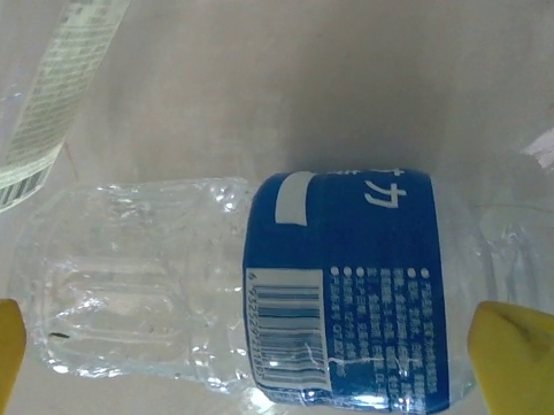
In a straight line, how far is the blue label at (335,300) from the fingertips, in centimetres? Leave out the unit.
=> 1.9
